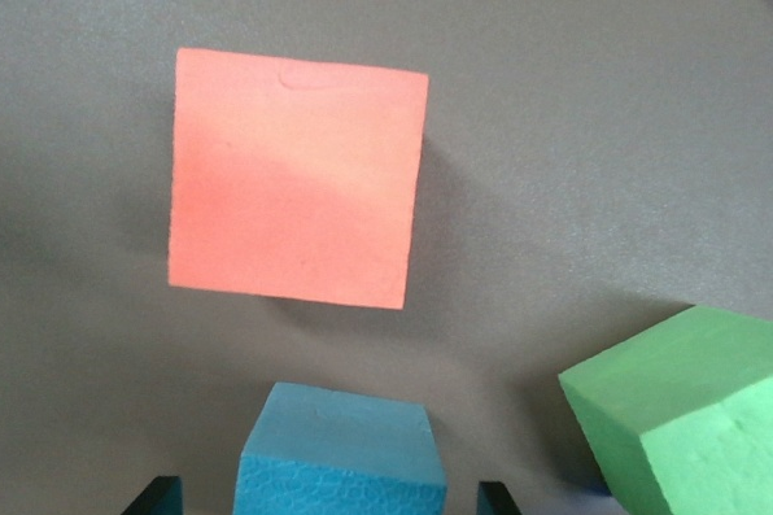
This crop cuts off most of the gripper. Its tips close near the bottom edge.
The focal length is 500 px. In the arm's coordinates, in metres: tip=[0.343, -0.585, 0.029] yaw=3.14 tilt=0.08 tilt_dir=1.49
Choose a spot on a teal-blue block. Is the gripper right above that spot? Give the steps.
Teal-blue block: pixel (332, 506)
Where the gripper would land: (330, 506)
Error right in the picture ≈ 0.002 m
Error up in the picture ≈ 0.015 m
Picture right, in the arm's axes = (cos(yaw), sin(yaw)) = (cos(3.14), sin(3.14)) = (-1.000, 0.002)
Picture up, in the arm's axes = (-sin(yaw), cos(yaw)) = (-0.002, -1.000)
Move = error right × picture right + error up × picture up = 0.002 × (-1.000, 0.002) + 0.015 × (-0.002, -1.000) = (-0.002, -0.015) m
Target = tip + move = (0.343, -0.585) + (-0.002, -0.015) = (0.341, -0.600) m
Length of the move = √((-0.002)² + (-0.015)²) = 0.015 m
Lined up (within 0.02 m)? 0.015 < 0.02, so yes
